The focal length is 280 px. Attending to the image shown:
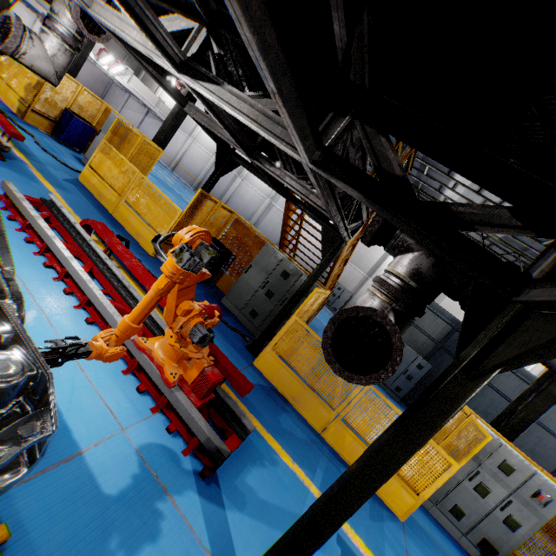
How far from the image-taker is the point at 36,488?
2.19m

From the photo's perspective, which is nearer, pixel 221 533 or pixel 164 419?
pixel 221 533

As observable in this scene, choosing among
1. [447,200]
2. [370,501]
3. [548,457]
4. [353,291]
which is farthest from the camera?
[353,291]

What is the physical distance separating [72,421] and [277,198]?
25.2 meters

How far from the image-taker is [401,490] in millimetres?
5180

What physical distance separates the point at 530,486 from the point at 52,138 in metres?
17.2

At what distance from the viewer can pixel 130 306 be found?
4531mm

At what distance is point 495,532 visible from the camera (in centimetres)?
566

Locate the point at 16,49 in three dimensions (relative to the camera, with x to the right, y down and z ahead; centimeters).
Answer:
(-384, -335, 409)

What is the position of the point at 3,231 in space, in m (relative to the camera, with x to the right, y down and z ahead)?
(-1.96, -0.33, 1.99)

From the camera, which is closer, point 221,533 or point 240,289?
point 221,533

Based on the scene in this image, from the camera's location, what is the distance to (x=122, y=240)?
19.2 ft

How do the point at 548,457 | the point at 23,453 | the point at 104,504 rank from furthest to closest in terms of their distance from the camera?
the point at 548,457
the point at 104,504
the point at 23,453

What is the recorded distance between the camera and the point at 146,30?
2.69 metres

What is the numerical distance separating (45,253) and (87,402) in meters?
2.86

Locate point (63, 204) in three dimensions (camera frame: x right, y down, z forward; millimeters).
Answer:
(-5070, -1738, 6582)

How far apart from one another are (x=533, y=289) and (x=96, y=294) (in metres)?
4.86

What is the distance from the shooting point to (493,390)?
11.9 m

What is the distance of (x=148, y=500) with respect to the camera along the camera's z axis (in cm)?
264

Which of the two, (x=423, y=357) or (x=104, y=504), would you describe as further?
(x=423, y=357)

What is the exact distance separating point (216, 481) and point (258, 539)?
0.73 meters

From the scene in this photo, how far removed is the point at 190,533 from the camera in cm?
265

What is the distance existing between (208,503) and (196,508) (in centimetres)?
17
